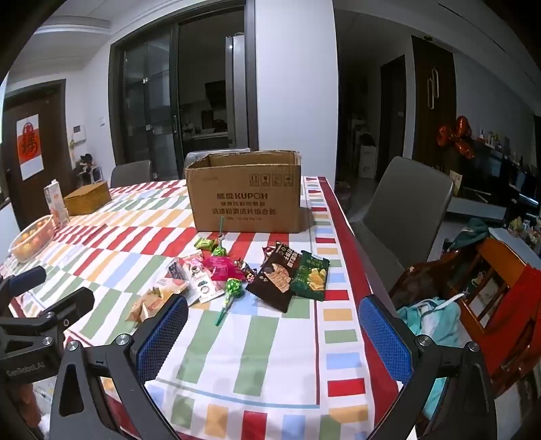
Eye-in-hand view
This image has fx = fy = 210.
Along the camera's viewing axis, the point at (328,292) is 11.6 inches out.
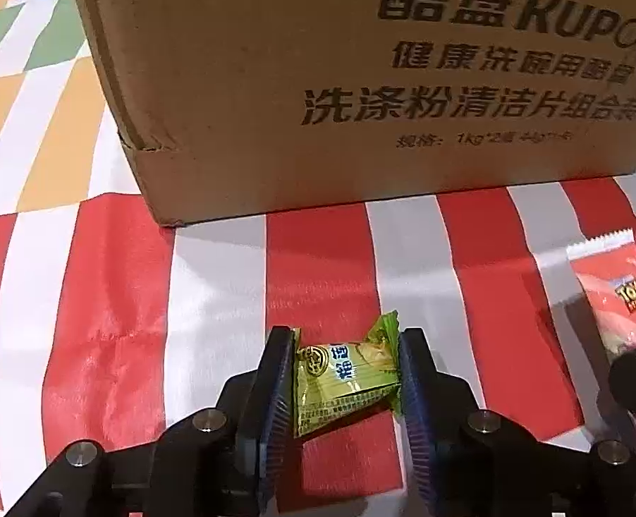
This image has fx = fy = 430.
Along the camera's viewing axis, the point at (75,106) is 7.1 inches out.
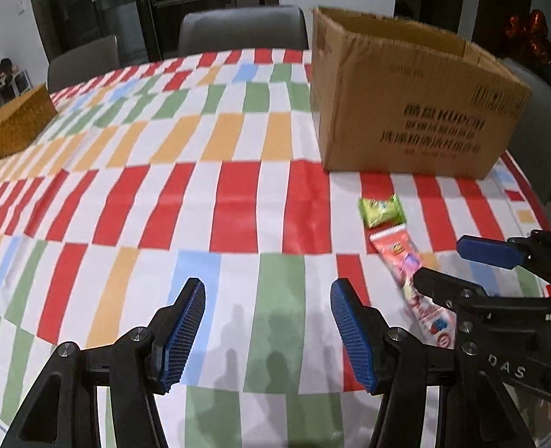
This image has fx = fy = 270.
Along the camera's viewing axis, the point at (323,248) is 8.6 inches out.
